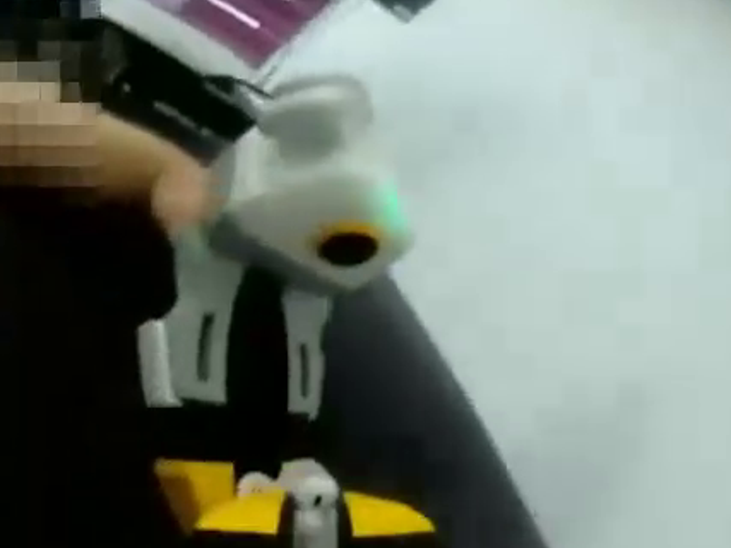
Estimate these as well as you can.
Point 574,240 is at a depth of 0.584 m.
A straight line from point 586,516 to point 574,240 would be 0.469 m long.
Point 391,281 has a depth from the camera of 0.787 m.
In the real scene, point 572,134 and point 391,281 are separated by 0.524 m, point to point.
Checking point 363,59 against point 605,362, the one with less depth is point 605,362.
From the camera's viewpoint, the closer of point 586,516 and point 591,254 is point 586,516.
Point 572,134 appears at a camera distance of 0.636 m.
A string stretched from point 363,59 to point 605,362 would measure 1.196 m.
